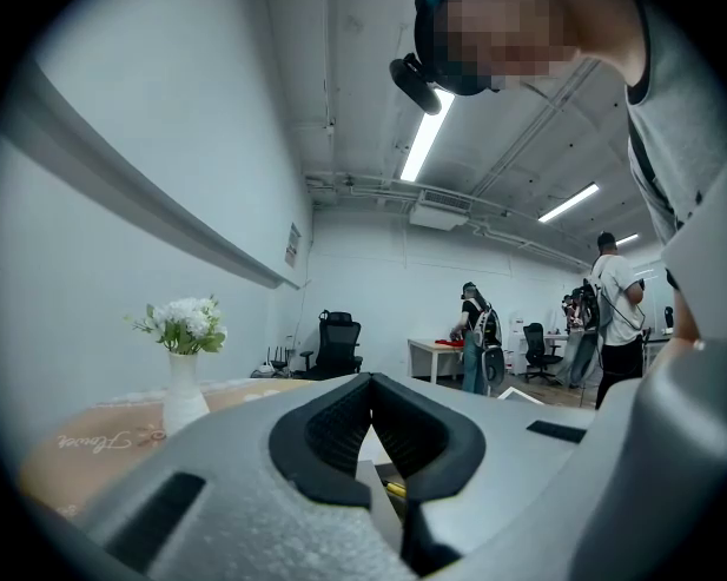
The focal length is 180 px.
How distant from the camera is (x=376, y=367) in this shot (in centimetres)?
274.0

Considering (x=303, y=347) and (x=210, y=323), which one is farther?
(x=303, y=347)

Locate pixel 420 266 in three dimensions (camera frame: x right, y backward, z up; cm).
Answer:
(98.9, -300.0, 41.1)

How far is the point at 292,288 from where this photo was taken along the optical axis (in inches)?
98.31

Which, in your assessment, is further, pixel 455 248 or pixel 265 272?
pixel 455 248

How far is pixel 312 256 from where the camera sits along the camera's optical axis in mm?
2875

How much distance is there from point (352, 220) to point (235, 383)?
116.11 inches

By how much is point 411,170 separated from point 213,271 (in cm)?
217.9

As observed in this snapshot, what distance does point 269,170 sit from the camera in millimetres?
1302

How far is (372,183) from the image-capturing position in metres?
2.50

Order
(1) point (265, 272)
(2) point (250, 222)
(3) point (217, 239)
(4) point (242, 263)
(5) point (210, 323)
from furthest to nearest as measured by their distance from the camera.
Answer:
(1) point (265, 272) → (4) point (242, 263) → (2) point (250, 222) → (3) point (217, 239) → (5) point (210, 323)

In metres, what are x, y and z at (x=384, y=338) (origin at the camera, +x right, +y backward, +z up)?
(0.340, -2.803, -0.782)

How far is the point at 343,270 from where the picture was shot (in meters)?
2.89

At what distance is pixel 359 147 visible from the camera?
1972 millimetres

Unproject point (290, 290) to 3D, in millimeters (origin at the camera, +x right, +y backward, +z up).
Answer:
(-1035, -2417, -3)

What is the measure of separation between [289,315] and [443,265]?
2708 millimetres

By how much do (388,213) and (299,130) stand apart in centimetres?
198.6

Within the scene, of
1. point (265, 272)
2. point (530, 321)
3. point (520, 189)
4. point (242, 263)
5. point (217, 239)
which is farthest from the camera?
point (530, 321)

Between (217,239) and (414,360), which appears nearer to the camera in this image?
(217,239)

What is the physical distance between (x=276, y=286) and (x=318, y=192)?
5.417 feet

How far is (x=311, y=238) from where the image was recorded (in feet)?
9.63

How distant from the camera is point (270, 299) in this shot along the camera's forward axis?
1992mm

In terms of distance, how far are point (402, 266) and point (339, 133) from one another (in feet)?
7.18
